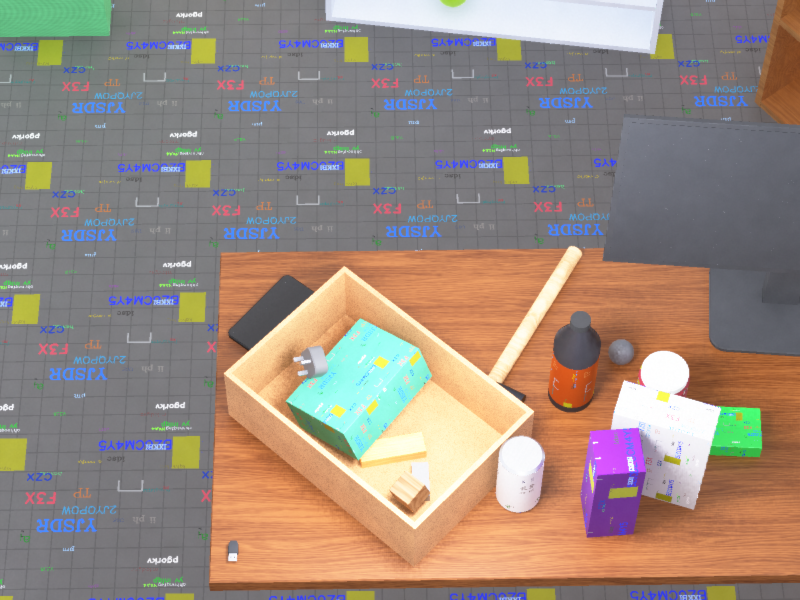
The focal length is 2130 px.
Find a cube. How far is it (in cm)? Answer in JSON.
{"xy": [409, 491], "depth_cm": 310.6}
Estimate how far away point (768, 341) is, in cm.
330.4
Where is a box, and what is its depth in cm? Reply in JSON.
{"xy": [737, 432], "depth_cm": 319.3}
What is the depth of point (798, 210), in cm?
311.7
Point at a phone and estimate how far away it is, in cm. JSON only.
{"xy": [269, 311], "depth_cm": 333.2}
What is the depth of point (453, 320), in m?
3.334
